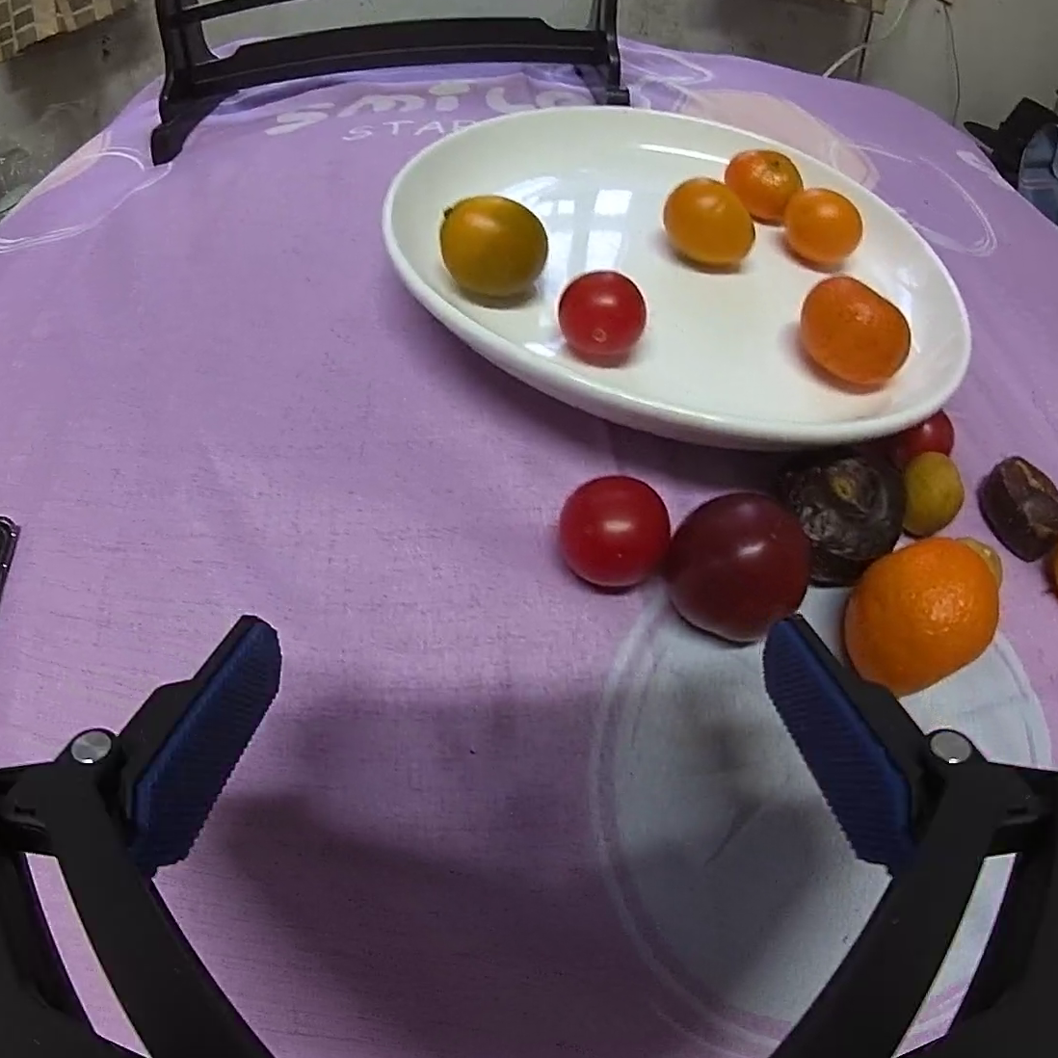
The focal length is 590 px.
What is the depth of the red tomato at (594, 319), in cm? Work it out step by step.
Real size: about 2.9 cm
Endpoints: (558, 319), (647, 319)
Size in pixels = 647 - 558 = 89 px
Distance = focal length * real size / size in pixels = 590 * 2.9 / 89 = 19.2 cm
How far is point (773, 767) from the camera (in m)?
0.127
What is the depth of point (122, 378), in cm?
19.9
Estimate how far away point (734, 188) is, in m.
0.269
